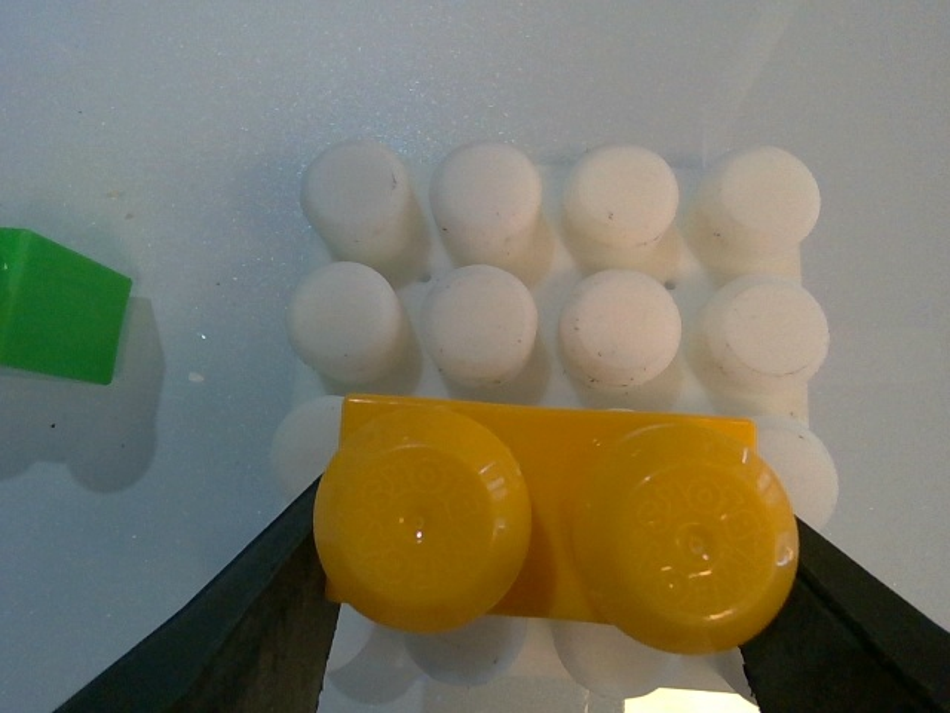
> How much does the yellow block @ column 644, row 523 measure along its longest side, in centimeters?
About 5.7 cm
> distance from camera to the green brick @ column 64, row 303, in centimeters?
About 14.0 cm
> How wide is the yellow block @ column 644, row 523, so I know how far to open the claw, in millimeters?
About 28 mm
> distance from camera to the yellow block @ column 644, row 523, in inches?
About 2.7 in
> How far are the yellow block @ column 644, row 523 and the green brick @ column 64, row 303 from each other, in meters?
About 0.141 m
